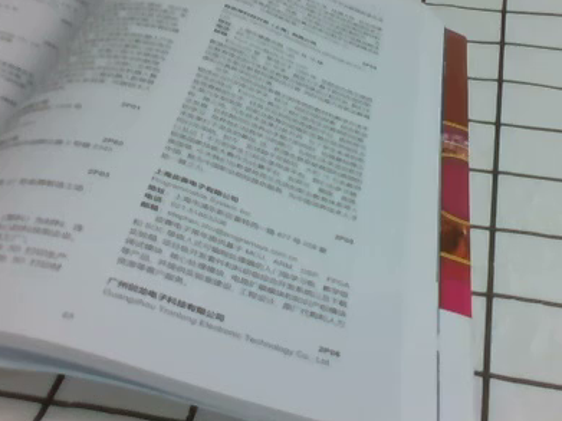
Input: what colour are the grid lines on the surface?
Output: The grid lines are dark, close to black.
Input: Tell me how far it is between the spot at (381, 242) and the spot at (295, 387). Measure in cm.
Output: approx. 7.9 centimeters
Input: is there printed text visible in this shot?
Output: Yes, there's printed text in view.
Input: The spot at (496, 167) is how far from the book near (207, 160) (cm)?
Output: approx. 14.2 centimeters
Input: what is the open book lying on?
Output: It's lying on a white surface with a grid of lines.
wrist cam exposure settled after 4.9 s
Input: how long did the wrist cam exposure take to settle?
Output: 4.9 s
